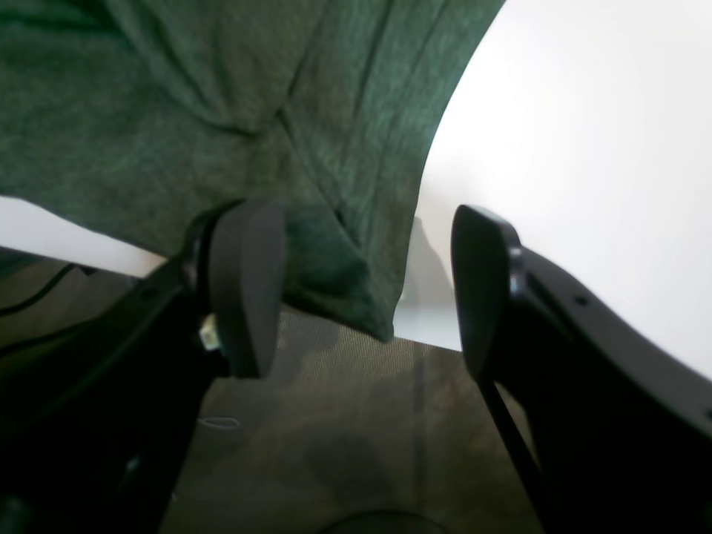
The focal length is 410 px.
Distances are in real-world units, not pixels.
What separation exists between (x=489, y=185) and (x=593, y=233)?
0.172ft

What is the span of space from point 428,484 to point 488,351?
1.35 metres

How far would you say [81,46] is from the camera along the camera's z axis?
0.427 feet

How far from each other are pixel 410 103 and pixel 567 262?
96 mm

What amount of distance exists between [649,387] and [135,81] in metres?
0.16

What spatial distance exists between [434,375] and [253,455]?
1.871 ft

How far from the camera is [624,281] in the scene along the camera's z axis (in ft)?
0.59

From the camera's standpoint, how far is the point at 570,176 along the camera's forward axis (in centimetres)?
15.9

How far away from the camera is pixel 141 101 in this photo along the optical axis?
0.445ft

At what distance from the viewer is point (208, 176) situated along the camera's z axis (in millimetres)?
148

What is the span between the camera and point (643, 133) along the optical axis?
15.4 centimetres

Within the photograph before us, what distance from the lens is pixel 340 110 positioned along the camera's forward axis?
0.471ft

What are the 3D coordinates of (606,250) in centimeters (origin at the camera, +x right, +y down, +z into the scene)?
(10.8, -0.7, 17.3)

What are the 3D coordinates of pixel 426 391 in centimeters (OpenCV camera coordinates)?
(19.4, 34.4, 112.2)

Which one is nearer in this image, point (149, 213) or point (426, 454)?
point (149, 213)

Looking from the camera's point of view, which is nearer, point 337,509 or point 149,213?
point 149,213

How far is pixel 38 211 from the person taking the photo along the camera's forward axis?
6.06 inches

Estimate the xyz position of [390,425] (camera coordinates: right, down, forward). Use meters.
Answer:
(0.099, 0.453, 1.161)

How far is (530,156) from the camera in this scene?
155 mm

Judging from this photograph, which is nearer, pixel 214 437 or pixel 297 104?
pixel 297 104

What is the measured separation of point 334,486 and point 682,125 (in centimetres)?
131.7
